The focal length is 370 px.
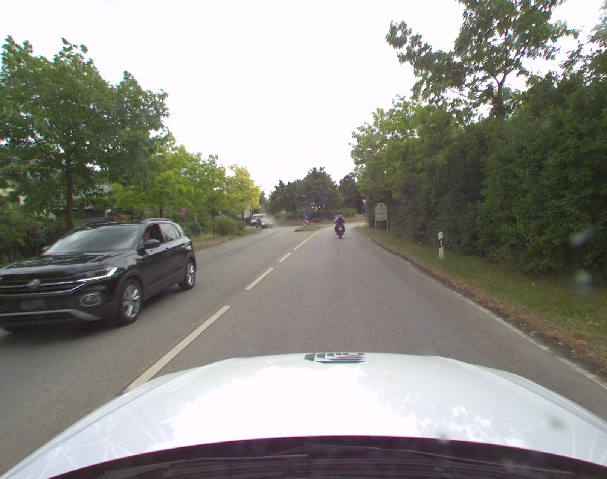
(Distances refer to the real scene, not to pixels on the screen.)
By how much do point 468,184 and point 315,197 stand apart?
49.0 meters

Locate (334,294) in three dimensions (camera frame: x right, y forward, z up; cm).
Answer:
(61, 698, -102)

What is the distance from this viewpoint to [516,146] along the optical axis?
8105mm

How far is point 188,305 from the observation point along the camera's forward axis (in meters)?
6.62

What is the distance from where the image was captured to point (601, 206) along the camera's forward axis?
7.66m

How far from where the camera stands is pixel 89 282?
5724 millimetres

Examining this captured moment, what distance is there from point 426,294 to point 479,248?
557cm

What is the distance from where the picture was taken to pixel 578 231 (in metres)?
6.52

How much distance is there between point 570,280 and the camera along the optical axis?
726cm

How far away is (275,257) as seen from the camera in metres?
13.6

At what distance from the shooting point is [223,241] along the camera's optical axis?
85.5 ft

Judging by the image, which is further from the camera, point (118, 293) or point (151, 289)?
point (151, 289)

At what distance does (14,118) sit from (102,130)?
3438 millimetres

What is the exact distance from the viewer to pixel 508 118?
9004 mm

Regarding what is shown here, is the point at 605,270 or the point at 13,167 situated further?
the point at 13,167

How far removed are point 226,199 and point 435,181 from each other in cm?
2262

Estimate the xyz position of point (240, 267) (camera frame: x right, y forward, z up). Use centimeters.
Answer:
(-187, 1125, -82)

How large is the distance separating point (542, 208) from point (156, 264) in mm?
7898

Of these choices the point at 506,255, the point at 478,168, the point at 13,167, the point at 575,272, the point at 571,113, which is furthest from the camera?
the point at 13,167

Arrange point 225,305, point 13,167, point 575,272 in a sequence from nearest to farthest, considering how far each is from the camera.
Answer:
point 225,305, point 575,272, point 13,167

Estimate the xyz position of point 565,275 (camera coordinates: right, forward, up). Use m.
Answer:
(5.59, 7.48, -0.76)

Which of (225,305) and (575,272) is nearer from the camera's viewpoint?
(225,305)

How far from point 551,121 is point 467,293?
4.14m
